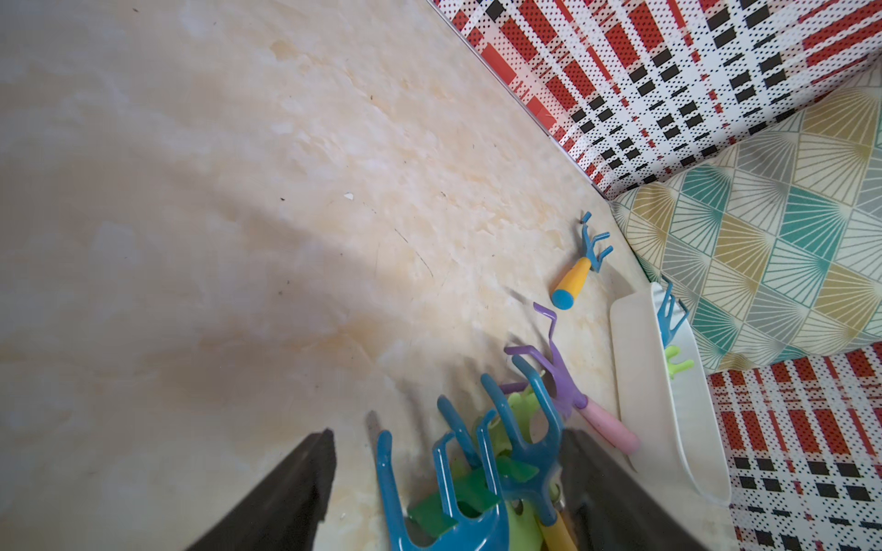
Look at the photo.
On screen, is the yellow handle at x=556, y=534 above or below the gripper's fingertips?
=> The yellow handle at x=556, y=534 appears below the gripper's fingertips in the photo.
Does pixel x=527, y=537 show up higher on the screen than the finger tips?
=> No.
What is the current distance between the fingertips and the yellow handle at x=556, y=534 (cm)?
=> The gap is 20 centimetres.
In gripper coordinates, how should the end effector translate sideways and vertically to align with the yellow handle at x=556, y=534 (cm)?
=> Go 8 centimetres to the right and 17 centimetres down.
